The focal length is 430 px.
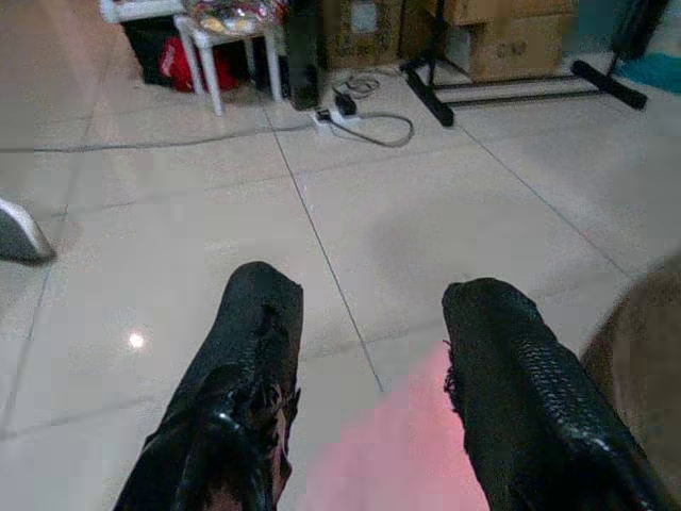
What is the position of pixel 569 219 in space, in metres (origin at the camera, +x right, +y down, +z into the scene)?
(0.509, -0.071, 0.964)

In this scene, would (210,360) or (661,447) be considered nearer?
(210,360)

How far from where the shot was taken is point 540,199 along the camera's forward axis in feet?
3.346

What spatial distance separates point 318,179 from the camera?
109.4cm

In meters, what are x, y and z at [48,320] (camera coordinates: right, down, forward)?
(-0.545, 0.129, 0.803)

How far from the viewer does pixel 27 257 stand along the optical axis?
91.1 centimetres

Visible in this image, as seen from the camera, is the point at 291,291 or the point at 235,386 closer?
the point at 235,386

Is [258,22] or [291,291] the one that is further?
[258,22]

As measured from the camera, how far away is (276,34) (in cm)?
129.3

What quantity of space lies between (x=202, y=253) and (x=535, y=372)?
902 mm

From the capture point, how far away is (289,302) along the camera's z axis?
0.083m

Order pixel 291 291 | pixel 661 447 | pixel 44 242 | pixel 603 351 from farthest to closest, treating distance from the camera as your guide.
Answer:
pixel 44 242 > pixel 603 351 > pixel 661 447 > pixel 291 291

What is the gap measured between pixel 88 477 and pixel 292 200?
65.6cm

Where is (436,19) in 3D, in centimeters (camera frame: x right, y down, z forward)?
(28.0, -68.1, 126.8)

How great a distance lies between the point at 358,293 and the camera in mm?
829

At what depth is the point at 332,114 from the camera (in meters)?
1.254

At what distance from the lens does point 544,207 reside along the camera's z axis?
3.280ft

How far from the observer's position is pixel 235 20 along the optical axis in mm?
1178

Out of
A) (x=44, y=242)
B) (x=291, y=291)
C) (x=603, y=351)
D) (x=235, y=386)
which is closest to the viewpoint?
(x=235, y=386)

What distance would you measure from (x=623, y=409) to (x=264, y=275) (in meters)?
0.289

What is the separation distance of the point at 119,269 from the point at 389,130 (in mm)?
812

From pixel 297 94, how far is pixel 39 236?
81.3 cm

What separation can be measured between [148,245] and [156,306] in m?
0.174
